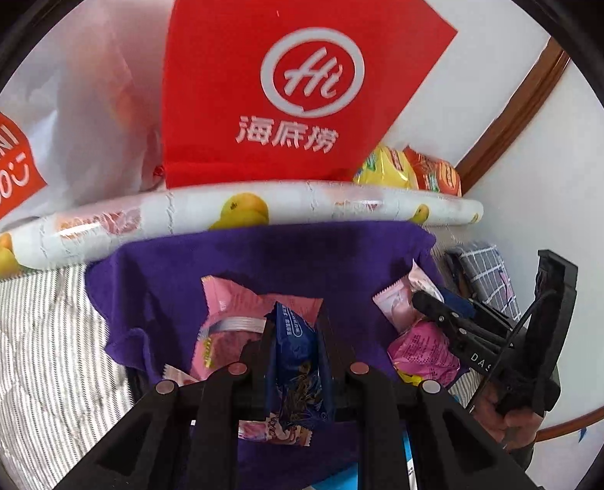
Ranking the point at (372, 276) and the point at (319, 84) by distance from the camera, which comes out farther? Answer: The point at (372, 276) is deeper.
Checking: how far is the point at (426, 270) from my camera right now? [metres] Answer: Somewhere near 0.265 m.
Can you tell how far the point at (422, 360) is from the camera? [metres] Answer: 0.165 m from the camera.
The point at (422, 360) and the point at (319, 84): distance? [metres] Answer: 0.244 m
